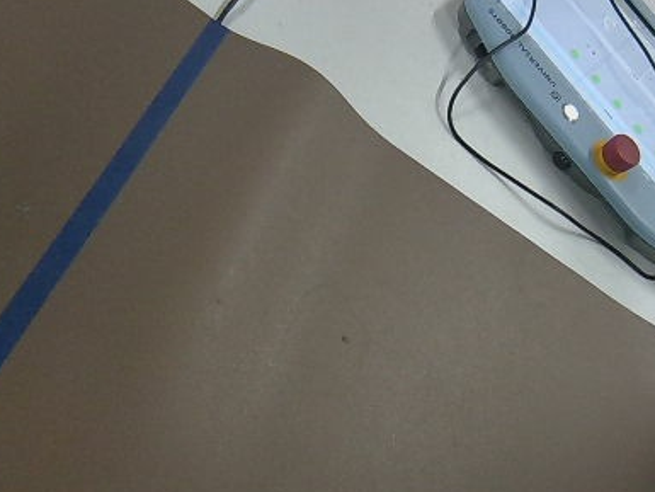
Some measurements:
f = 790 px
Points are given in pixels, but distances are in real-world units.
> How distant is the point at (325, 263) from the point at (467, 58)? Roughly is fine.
approximately 34 centimeters
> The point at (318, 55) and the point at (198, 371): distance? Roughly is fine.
approximately 31 centimeters
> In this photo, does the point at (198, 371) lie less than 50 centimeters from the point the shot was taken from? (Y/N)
Y
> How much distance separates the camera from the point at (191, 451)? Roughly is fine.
approximately 30 centimeters
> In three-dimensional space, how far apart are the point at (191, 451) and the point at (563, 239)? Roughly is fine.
approximately 40 centimeters
